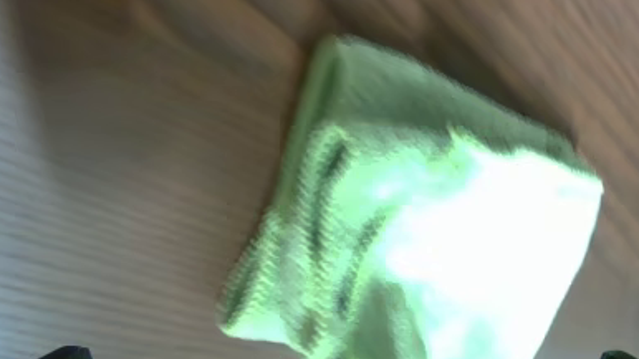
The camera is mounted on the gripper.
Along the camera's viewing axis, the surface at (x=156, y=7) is 0.148 m out.
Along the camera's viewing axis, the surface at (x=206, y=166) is 0.172 m out.
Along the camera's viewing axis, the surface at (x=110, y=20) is 0.143 m out.
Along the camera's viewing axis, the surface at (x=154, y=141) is 0.161 m out.
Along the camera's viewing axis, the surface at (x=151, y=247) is 0.174 m out.
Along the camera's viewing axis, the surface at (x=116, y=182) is 0.161 m out.
